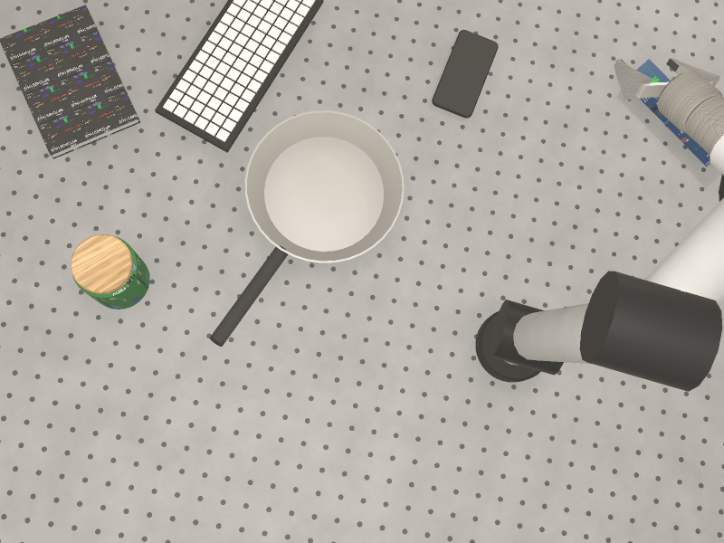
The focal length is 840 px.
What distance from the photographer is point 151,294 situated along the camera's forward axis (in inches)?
49.66

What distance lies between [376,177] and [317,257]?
166mm

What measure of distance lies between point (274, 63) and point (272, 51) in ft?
0.074

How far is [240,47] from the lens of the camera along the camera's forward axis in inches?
52.50

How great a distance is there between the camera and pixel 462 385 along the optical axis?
4.153 feet

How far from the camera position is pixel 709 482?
49.66 inches

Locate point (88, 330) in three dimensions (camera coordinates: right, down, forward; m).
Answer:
(-0.405, 0.088, 1.244)

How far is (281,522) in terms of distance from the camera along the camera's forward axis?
3.963ft

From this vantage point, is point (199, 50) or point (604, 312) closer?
point (604, 312)

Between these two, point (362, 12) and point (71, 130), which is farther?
point (362, 12)

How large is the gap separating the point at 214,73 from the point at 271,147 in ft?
0.506

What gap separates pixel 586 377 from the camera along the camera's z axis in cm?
128.1

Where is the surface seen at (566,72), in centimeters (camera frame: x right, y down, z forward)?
(33.5, -32.6, 138.2)

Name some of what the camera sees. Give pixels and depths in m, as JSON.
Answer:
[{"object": "pan", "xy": [318, 195], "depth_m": 1.306}, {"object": "jar", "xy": [109, 271], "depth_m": 1.137}, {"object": "phone", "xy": [465, 73], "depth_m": 1.360}, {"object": "book", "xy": [69, 81], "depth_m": 1.303}]

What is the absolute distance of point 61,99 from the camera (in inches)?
51.03

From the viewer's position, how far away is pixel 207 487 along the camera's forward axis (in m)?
1.211

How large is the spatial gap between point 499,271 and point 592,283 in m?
0.148

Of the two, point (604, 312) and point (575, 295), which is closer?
point (604, 312)
